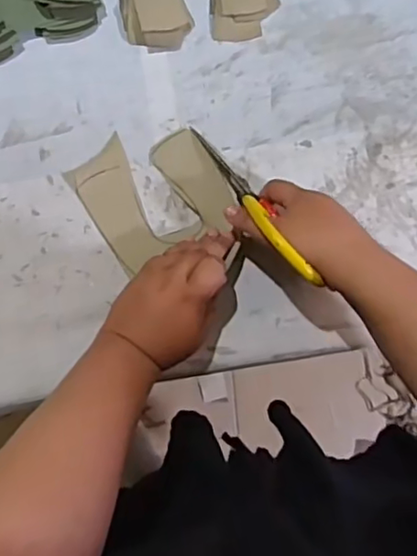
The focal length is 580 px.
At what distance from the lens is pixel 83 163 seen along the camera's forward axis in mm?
599

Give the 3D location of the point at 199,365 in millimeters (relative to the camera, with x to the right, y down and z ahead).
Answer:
(-11, 78, 588)

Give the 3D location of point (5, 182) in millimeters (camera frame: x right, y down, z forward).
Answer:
(-214, -101, 590)

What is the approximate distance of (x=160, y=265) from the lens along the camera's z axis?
21.75 inches

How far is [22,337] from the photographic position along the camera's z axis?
583 millimetres

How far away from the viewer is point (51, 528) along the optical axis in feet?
1.288

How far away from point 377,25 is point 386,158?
160 mm

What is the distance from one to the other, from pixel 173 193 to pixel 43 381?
225 mm

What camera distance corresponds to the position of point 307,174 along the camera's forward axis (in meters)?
0.620

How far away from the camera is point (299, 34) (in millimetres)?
637

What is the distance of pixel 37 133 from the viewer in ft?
1.959

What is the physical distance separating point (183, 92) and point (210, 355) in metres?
0.277

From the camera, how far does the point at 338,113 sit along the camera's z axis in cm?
63.1

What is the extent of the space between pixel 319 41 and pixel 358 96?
0.077m

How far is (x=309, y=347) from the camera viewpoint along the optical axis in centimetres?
60.0

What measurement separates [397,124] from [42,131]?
0.382 m

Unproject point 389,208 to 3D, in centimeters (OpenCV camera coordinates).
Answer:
(18.5, -7.6, 62.5)
